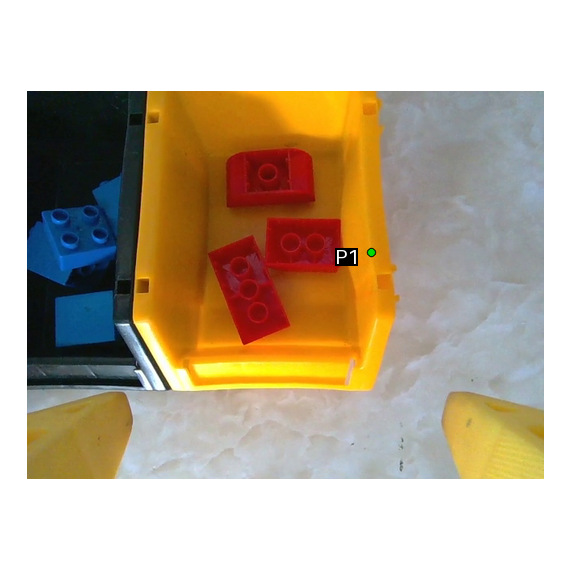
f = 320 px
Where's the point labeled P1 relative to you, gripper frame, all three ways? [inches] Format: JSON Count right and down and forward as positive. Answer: {"right_in": 1.6, "down_in": -0.9, "forward_in": 2.9}
